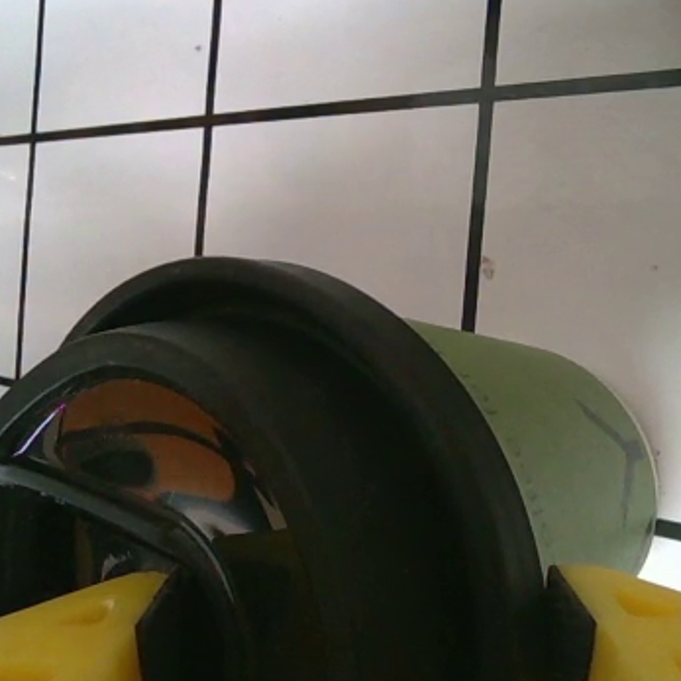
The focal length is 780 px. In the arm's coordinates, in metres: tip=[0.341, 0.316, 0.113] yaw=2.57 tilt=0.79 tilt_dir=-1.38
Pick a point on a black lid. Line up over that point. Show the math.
Black lid: at (309, 495)
Spot straight below the gripper: (364, 612)
Offset right in the picture ≈ 0.007 m, after correcting for the viewing angle (in raw pixels, the point is left of the landing spot)
Offset up in the picture ≈ 0.017 m
Picture right, in the arm's axes = (cos(yaw), sin(yaw)) = (cos(2.57), sin(2.57)) = (-0.841, 0.541)
Picture up, in the arm's axes = (-sin(yaw), cos(yaw)) = (-0.541, -0.841)
Move = offset right · picture right + offset up · picture up = 0.007 · (-0.841, 0.541) + 0.017 · (-0.541, -0.841) = (-0.015, -0.011) m
New position = tip + move = (0.341, 0.316) + (-0.015, -0.011) = (0.326, 0.305) m
Length of the move = √((-0.015)² + (-0.011)²) = 0.019 m
Lined up before moving (within 0.02 m)? 0.019 < 0.02, so yes
